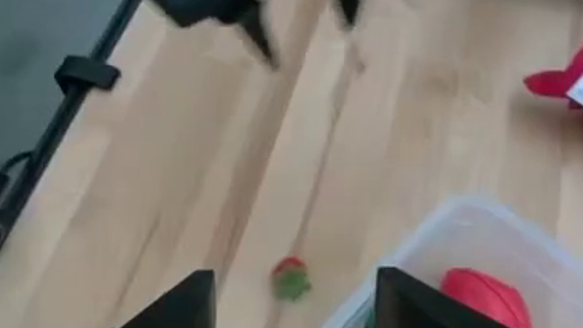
Depth reading at pixel (453, 32)?
A. 52 centimetres
B. 114 centimetres
A
What depth does the camera see pixel (540, 314) at?
A. 38 centimetres
B. 21 centimetres
C. 70 centimetres
D. 12 centimetres
A
please estimate depth for pixel (48, 282)
A. 38 centimetres
B. 79 centimetres
A
Pixel (34, 306) vs pixel (446, 145): is the first one nearer the camera?
A. Yes
B. No
A
What depth would a depth sensor at the camera report for pixel (410, 169)?
A. 82 centimetres
B. 44 centimetres
C. 13 centimetres
D. 24 centimetres
B
Camera distance of pixel (569, 161)?
A. 5 centimetres
B. 45 centimetres
C. 21 centimetres
D. 10 centimetres
B
